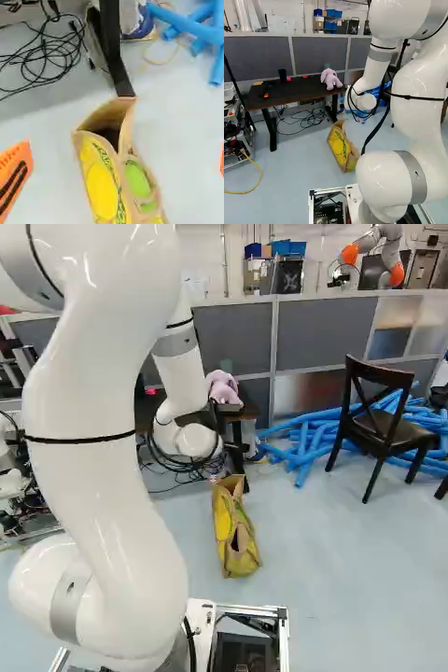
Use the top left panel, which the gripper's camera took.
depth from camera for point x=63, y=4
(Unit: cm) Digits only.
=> 117.6
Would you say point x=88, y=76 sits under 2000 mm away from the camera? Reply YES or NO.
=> YES
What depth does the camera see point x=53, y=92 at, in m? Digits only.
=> 1.020
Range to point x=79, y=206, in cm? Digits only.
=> 82.3
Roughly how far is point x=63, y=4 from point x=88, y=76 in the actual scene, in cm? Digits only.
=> 43.0
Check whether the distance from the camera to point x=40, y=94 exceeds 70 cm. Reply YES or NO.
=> YES
